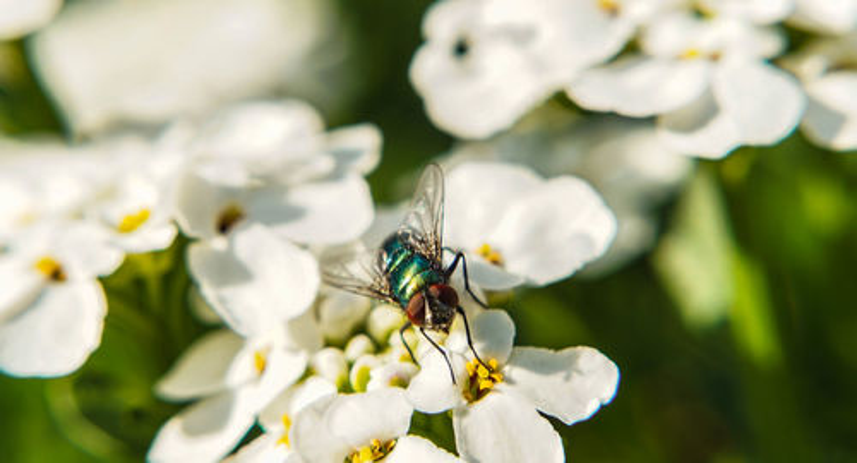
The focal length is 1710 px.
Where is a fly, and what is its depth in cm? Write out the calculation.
Pixel: (412, 268)
Opposite edges: (417, 362), (425, 168)
Apparent span = √((425 - 417)² + (362 - 168)²) = 194 px
True span ≈ 1.0 cm
Distance = focal length · true span / apparent span = 1710 · 1.0 / 194 = 8.8 cm
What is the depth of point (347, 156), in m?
0.103
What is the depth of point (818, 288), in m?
0.112
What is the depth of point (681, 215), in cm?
12.4
